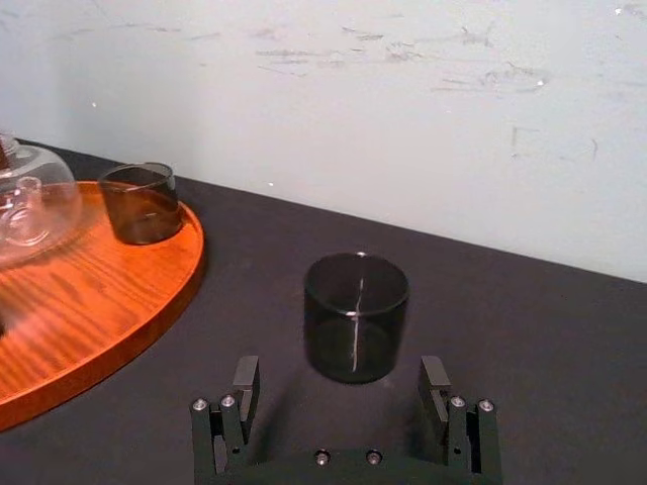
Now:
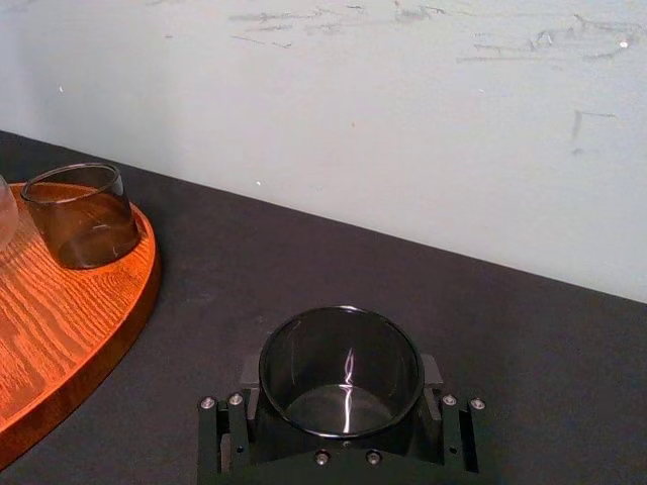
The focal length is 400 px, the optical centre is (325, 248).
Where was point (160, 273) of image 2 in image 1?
[204, 247]
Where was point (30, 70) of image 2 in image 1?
[68, 88]
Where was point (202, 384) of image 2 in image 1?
[254, 317]
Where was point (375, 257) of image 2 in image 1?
[371, 237]
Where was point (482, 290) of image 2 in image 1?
[452, 258]
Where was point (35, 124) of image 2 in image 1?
[65, 134]
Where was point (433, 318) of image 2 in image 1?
[417, 276]
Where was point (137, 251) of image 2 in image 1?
[183, 232]
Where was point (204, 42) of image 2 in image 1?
[234, 70]
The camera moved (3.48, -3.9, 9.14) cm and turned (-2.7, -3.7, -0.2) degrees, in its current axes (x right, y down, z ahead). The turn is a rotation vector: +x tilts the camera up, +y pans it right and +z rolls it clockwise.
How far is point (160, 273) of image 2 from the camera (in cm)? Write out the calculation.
In image 1: (204, 247)
Lens distortion: small
Corrected for the turn = (204, 247) rotated by (2.7, 3.7, 0.2) degrees = (232, 228)
Disparity in x = 232 − 160 = 72 px
Pixels from centre = 232 − 325 = -93 px
Depth = (focal length × move right − pixels from centre × move ahead) ÷ disparity = (400 × 3.48 − (-93) × 9.14) ÷ 72 = (1392 − (-850.02)) ÷ 72 = 2242.02 ÷ 72 = 31.1 cm
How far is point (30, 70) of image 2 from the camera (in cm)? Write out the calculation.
In image 1: (68, 88)
Lens distortion: small
Corrected for the turn = (68, 88) rotated by (2.7, 3.7, 0.2) degrees = (99, 72)
Disparity in x = 99 − 30 = 69 px
Pixels from centre = 99 − 325 = -226 px
Depth = (focal length × move right − pixels from centre × move ahead) ÷ disparity = (400 × 3.48 − (-226) × 9.14) ÷ 69 = (1392 − (-2065.64)) ÷ 69 = 3457.64 ÷ 69 = 50.1 cm
